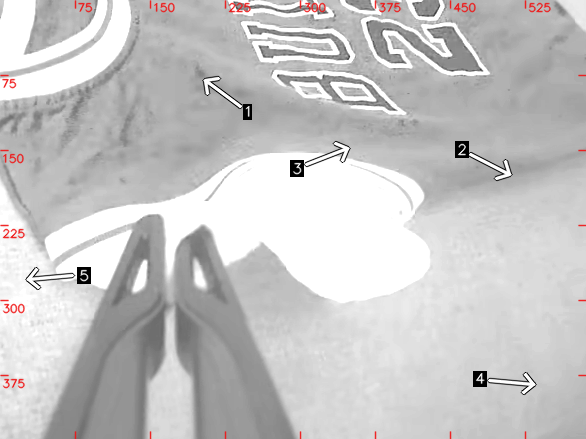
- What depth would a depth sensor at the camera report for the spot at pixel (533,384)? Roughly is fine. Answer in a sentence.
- In this image, the depth of the spot at pixel (533,384) is roughly 264 mm.
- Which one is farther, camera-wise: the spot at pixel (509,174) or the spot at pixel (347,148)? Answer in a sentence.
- Of the pair the spot at pixel (509,174) and the spot at pixel (347,148), the one farther out is the spot at pixel (509,174).
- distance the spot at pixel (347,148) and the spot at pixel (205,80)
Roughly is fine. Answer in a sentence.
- The actual distance between the spot at pixel (347,148) and the spot at pixel (205,80) is close to 77 mm.
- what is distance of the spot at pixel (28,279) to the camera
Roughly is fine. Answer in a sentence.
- Looking through the camera, the spot at pixel (28,279) is about 169 mm away.
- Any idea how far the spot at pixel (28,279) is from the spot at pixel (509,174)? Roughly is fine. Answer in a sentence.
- The direct distance between the spot at pixel (28,279) and the spot at pixel (509,174) works out to 266 mm.
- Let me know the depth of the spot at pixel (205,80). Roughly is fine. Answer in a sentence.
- The spot at pixel (205,80) has a depth from the camera of 238 mm.
